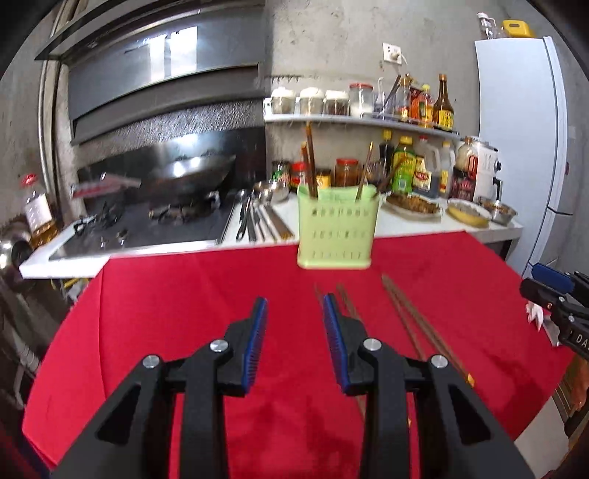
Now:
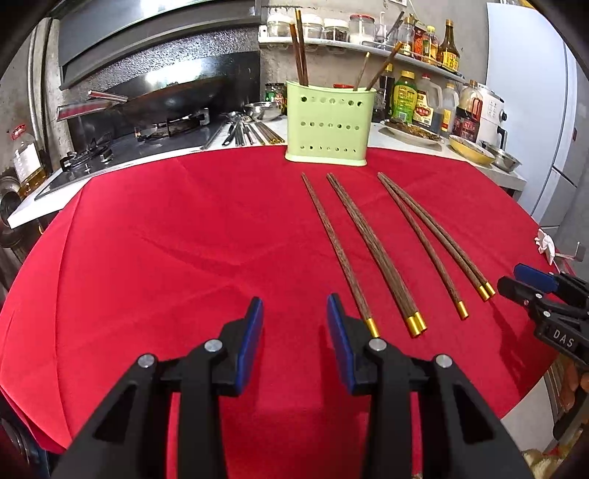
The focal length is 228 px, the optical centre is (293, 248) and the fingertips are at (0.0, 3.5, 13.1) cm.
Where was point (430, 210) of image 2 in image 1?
[427, 312]
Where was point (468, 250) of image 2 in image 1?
[458, 348]
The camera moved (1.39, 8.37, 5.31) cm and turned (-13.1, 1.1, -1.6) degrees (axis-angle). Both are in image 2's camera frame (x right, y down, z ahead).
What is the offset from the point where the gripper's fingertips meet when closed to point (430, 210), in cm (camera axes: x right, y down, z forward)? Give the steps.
Same point in image 1: (427, 312)
Lens distortion: too large to triangulate
Depth ≈ 26.5 cm
Right of the camera ≈ 18.4 cm
Down from the camera ≈ -5.1 cm
From the fingertips = (right, down, depth) − fingertips = (18.4, -5.1, 26.5) − (0.0, 3.5, 13.1) = (18.4, -8.6, 13.4) cm
Between the fingers? no
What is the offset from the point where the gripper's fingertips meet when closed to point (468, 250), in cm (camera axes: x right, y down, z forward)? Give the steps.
Same point in image 1: (458, 348)
Lens distortion: too large to triangulate
Depth ≈ 21.0 cm
Right of the camera ≈ 20.6 cm
Down from the camera ≈ 0.3 cm
From the fingertips = (right, down, depth) − fingertips = (20.6, 0.3, 21.0) − (0.0, 3.5, 13.1) = (20.6, -3.2, 7.9) cm
Between the fingers? no
